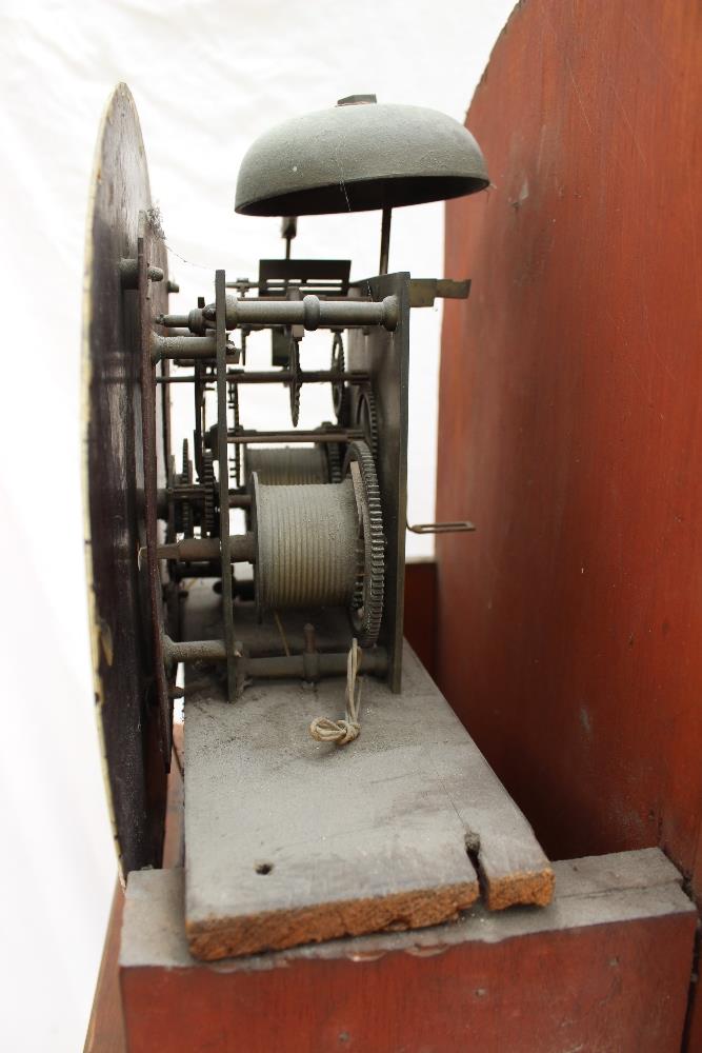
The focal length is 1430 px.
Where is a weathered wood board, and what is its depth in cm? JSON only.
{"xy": [340, 815], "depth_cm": 50.7}
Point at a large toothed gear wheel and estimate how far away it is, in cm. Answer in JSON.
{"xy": [368, 545], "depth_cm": 58.3}
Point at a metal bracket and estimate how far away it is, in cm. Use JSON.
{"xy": [443, 528], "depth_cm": 66.5}
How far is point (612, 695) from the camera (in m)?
0.559
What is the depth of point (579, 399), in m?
0.585
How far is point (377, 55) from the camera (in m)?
0.879
